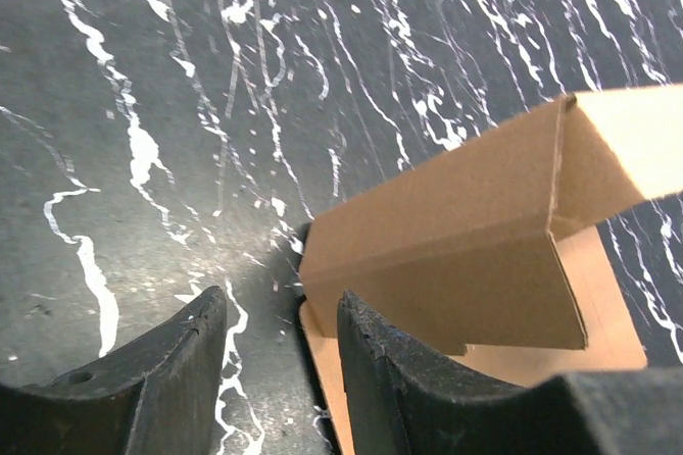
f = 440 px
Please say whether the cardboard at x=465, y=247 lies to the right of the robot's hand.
Yep

